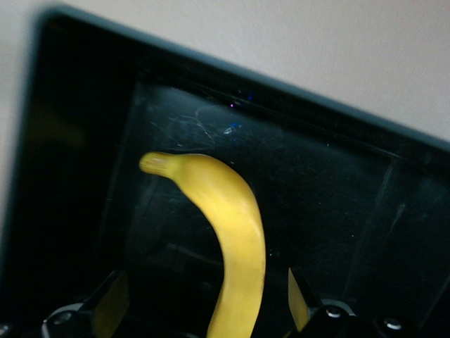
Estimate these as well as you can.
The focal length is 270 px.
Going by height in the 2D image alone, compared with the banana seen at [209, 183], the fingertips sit lower.
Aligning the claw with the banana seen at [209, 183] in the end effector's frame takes 0.2 cm left and 5.2 cm up.
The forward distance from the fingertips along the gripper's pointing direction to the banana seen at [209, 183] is 2.7 cm.
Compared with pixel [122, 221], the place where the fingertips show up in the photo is lower.
